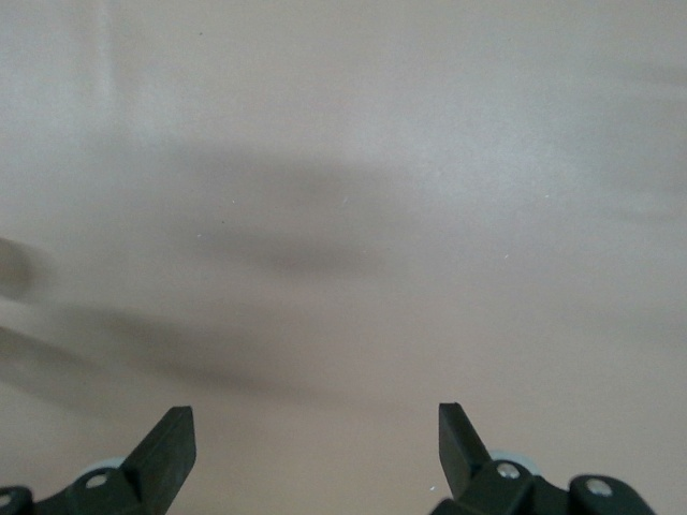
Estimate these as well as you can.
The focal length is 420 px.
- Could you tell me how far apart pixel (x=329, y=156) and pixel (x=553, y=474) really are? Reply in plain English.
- The real-world distance between pixel (x=329, y=156) and pixel (x=553, y=474) is approximately 49.3 centimeters.
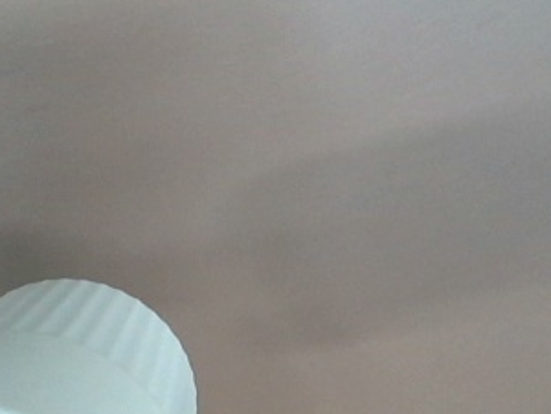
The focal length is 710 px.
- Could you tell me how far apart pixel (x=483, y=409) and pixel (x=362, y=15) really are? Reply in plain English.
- The real-world distance between pixel (x=483, y=409) and pixel (x=362, y=15) is approximately 21.5 centimeters.
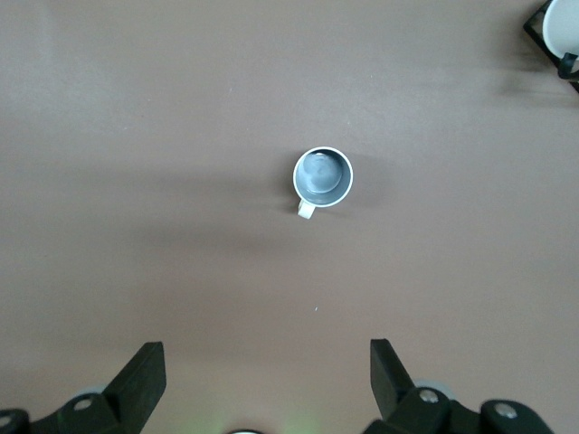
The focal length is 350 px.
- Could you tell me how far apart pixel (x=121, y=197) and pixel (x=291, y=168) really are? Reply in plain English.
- The real-world distance between pixel (x=121, y=197) and pixel (x=291, y=168) is approximately 30.1 centimeters.
